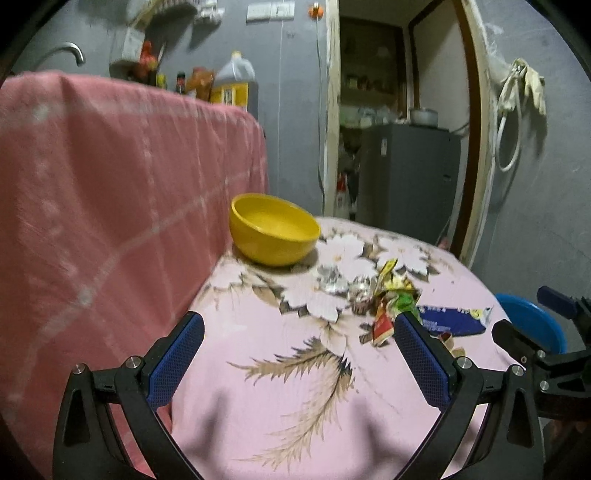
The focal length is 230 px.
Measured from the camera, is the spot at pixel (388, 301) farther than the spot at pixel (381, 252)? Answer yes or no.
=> No
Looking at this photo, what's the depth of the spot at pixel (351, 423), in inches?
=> 5.3 in
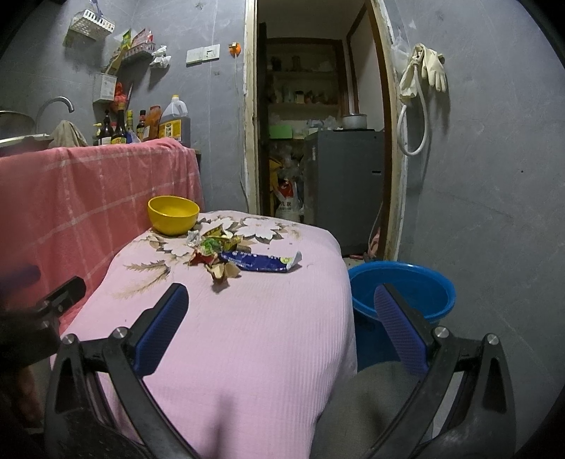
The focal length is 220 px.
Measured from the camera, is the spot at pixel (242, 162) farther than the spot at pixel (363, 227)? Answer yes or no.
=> No
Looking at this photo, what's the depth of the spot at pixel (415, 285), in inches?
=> 18.7 in
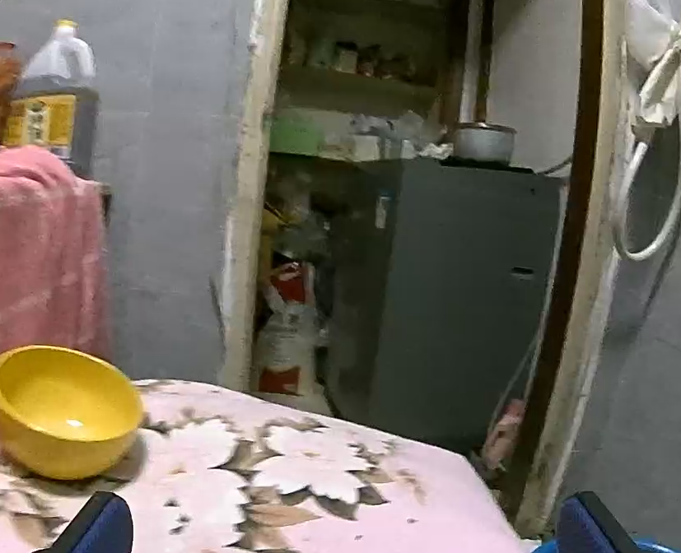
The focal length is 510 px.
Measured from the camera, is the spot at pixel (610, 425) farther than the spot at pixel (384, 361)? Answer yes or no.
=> No
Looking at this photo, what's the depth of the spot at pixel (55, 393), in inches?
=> 16.2 in
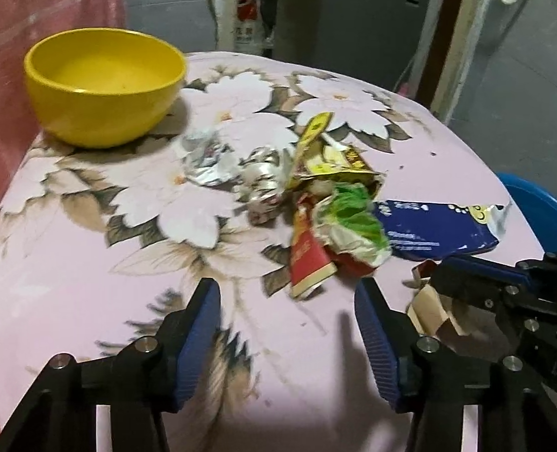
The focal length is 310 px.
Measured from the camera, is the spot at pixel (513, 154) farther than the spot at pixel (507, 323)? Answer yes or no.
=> Yes
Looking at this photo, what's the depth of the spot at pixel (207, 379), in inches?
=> 4.7 in
